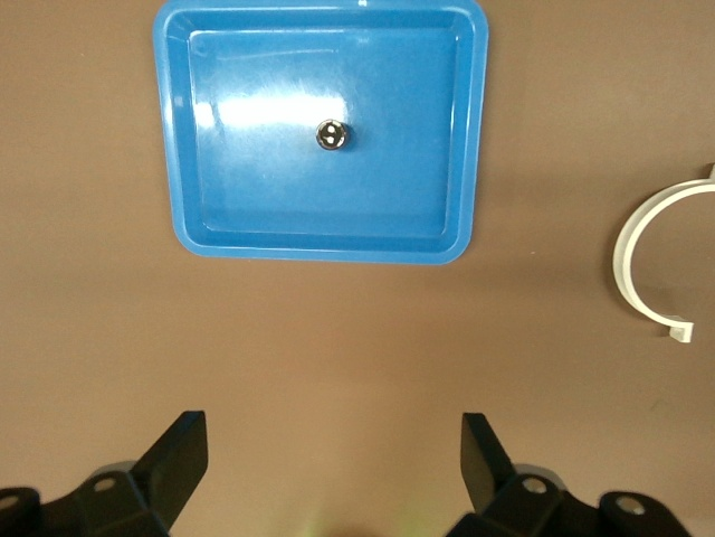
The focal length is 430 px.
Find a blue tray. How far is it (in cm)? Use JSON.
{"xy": [325, 250], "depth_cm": 48.7}
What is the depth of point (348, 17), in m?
0.427
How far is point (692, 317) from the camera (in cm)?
50.4
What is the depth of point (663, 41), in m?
0.424
